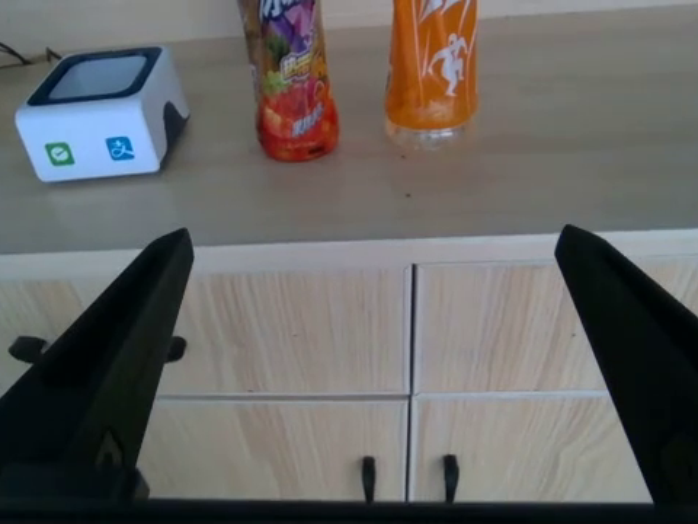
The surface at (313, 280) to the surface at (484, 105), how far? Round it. Measured in 3D, the distance from the surface at (313, 280) to the surface at (484, 105) is 23 cm.
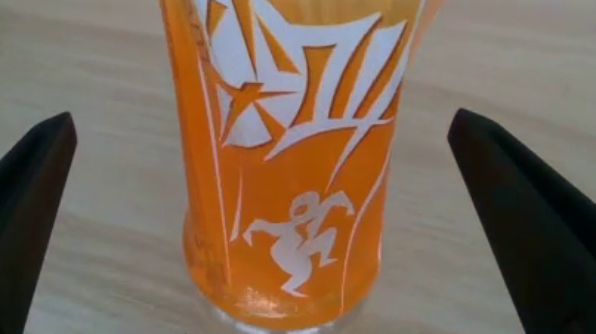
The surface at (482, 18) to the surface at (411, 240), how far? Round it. Measured in 3D, the distance from the surface at (482, 18) to the surface at (411, 240) is 19 cm.
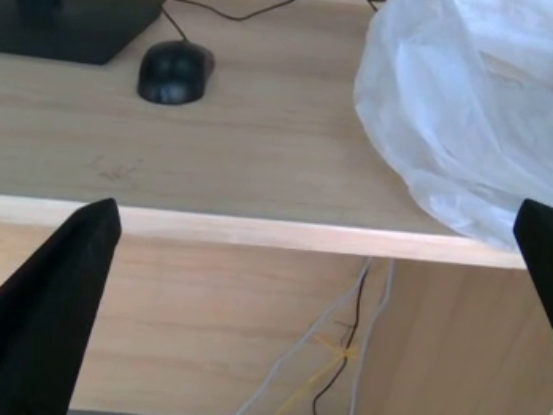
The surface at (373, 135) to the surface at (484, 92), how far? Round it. Measured in 3D, the distance from the surface at (373, 135) to the surface at (484, 92) is 8 cm.
